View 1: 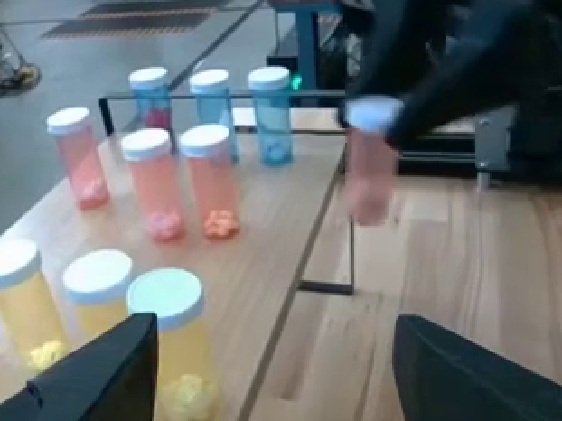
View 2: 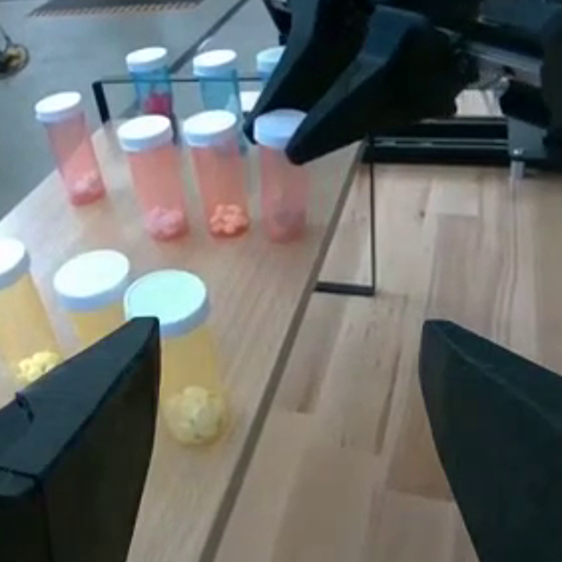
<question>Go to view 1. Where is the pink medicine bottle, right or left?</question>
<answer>Left</answer>
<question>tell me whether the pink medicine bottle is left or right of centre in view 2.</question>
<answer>Left</answer>
